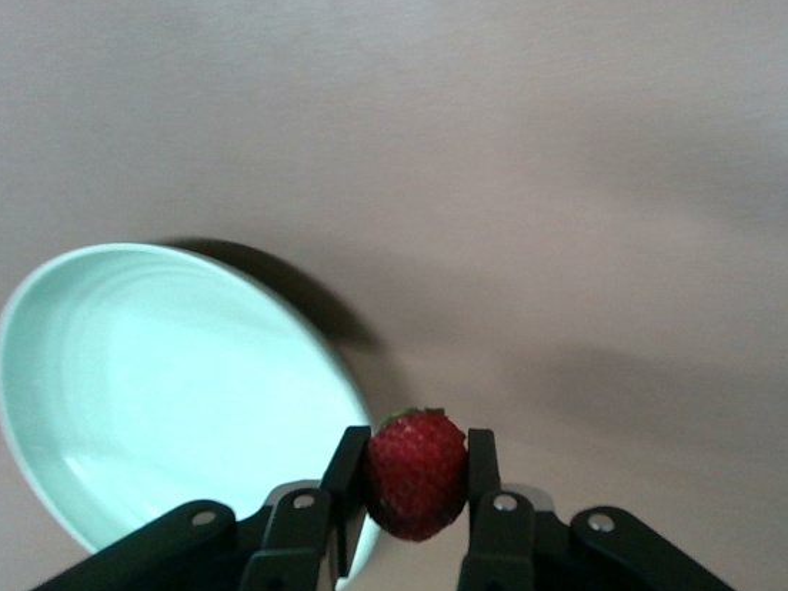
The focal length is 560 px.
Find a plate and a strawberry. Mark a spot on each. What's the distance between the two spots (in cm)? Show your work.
Plate: pixel (77, 394), depth: about 28.2 cm
Strawberry: pixel (416, 474), depth: about 13.1 cm
Gap in the image plane: about 18.5 cm
Depth gap = 28.2 - 13.1 = 15.1 cm
Distance = sqrt(gap in the image plane^2 + depth gap^2) = sqrt(18.5^2 + 15.1^2) = 23.9 cm
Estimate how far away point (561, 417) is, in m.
0.23
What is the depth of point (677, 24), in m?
0.18
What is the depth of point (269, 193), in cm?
23.1
